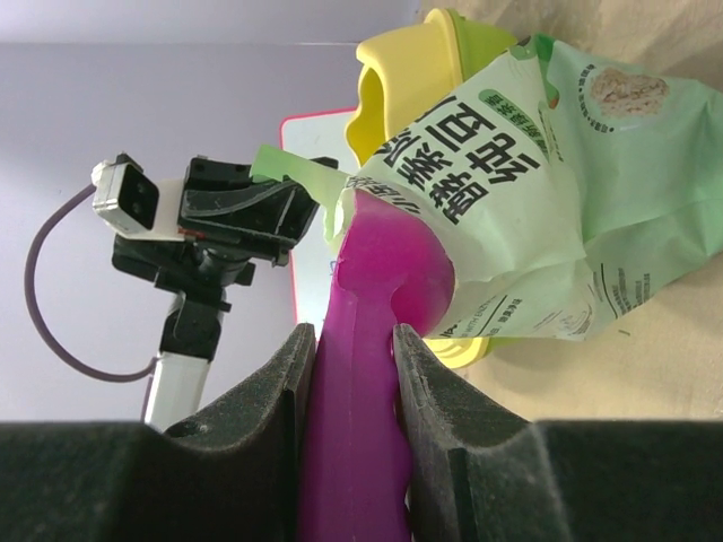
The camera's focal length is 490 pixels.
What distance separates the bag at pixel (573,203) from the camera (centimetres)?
~24.2 cm

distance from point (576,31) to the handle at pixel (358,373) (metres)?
~0.407 m

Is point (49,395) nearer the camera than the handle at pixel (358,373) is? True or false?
false

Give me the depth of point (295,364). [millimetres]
~105 mm

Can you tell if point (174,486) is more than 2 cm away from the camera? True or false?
true

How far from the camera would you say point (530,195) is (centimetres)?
~22.2 cm

